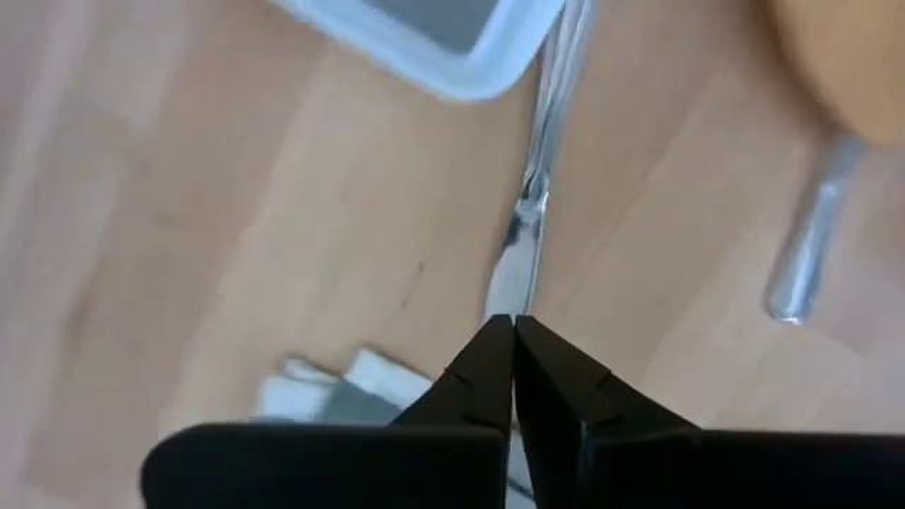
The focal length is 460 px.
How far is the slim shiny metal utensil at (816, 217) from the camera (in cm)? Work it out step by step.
True size ≈ 8.1 cm
Endpoints: (783, 321), (842, 137)
Size in the image = √((842 − 783)² + (321 − 137)²) = 193 px
Distance = focal length × true size / size in the image = 460 × 8.1 / 193 = 19.3 cm
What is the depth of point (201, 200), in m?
0.183
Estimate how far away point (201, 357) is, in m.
0.200
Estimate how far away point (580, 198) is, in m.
0.189
